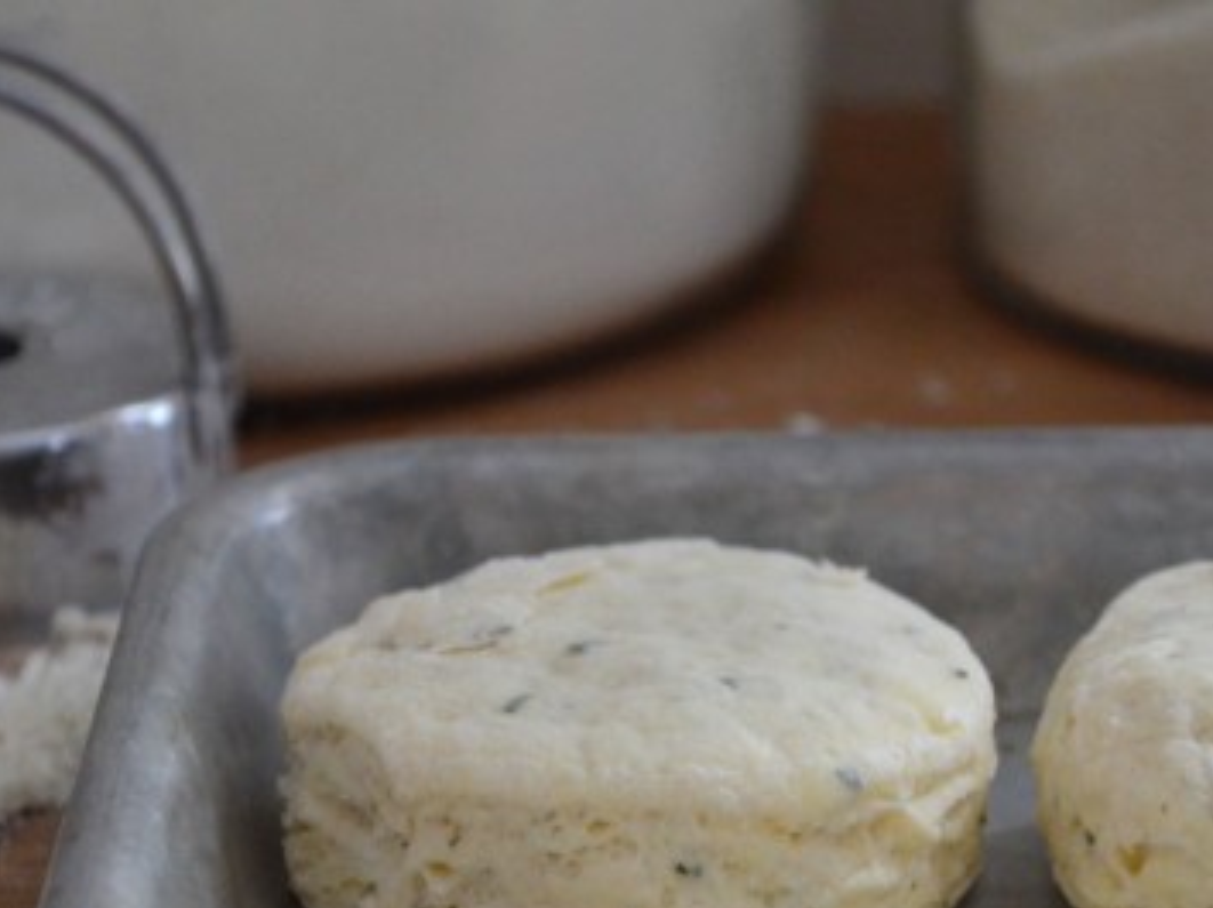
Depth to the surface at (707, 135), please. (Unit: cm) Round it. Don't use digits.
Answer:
Fifty-four centimetres
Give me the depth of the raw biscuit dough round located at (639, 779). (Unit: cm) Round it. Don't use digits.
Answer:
Forty-one centimetres
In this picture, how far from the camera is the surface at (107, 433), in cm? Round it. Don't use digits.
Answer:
Forty-nine centimetres
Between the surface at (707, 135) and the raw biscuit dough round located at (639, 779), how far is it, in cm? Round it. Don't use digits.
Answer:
Fifteen centimetres
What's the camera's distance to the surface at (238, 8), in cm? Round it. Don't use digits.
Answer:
Fifty centimetres
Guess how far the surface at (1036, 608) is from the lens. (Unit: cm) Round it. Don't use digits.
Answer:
Forty-seven centimetres
